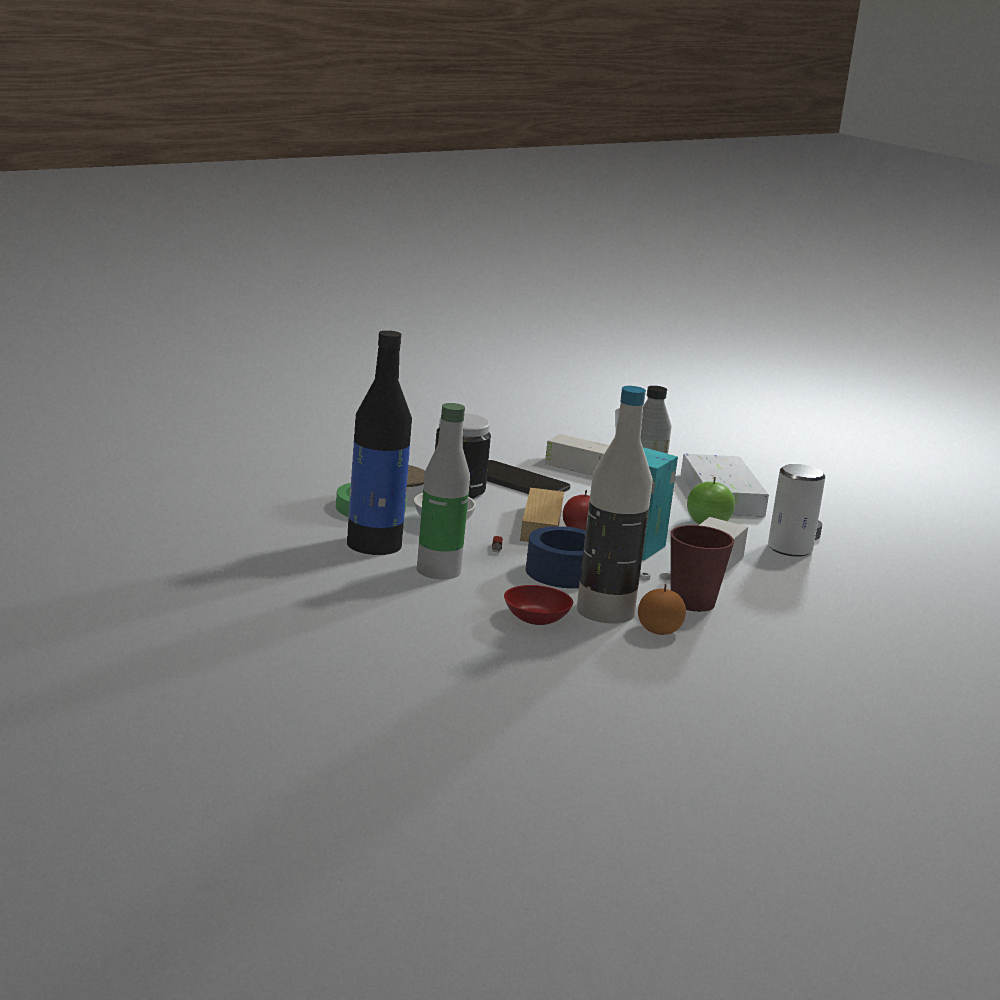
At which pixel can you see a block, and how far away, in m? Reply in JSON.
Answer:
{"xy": [541, 511], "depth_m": 2.422}

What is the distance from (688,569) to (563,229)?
256.1 cm

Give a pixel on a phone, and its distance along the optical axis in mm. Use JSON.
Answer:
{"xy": [522, 478], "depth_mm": 2617}

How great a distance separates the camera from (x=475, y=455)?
2502 millimetres

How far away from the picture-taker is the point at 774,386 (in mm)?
3295

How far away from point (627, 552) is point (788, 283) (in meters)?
2.261

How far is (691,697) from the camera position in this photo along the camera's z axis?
1.972 m

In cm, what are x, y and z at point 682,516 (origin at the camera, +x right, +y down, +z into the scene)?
(27.6, 2.5, 254.9)

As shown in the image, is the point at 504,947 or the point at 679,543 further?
the point at 679,543

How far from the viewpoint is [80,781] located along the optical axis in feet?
5.464

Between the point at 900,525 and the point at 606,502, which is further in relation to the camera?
the point at 900,525

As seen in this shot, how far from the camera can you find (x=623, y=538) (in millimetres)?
2109

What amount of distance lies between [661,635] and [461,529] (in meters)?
0.302

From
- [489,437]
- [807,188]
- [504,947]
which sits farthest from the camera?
[807,188]

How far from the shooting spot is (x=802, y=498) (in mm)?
2400

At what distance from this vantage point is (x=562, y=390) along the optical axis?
3.127 metres

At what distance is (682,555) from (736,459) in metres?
0.568

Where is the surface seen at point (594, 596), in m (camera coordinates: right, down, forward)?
(0.120, 0.123, 2.142)

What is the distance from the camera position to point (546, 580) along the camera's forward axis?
2.247 meters
